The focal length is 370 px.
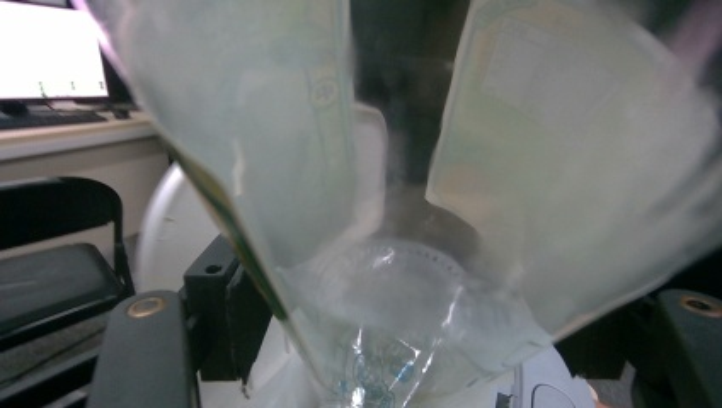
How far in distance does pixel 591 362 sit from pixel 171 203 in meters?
0.12

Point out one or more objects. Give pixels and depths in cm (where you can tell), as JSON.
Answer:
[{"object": "bottle", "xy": [409, 211]}, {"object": "lit monitor", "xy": [46, 55], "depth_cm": 135.2}]

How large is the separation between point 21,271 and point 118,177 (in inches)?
20.94

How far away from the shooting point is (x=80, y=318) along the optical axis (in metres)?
0.94

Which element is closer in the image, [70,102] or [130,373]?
[130,373]

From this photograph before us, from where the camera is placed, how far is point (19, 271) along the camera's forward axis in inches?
39.62

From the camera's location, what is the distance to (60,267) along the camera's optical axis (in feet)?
3.39

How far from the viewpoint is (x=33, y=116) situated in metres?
1.36

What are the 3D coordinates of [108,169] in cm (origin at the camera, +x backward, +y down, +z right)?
(-141.0, -13.2, -96.8)

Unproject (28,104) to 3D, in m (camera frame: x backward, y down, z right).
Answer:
(-1.382, -0.374, -1.252)

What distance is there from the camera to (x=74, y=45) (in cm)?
139.9

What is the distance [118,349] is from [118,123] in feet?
5.46

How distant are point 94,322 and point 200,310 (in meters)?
1.72

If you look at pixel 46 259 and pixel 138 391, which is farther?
pixel 46 259

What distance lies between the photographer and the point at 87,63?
1.45 metres

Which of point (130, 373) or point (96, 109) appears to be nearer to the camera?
point (130, 373)

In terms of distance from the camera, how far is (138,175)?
1.52 m

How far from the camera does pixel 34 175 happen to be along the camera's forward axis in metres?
1.22
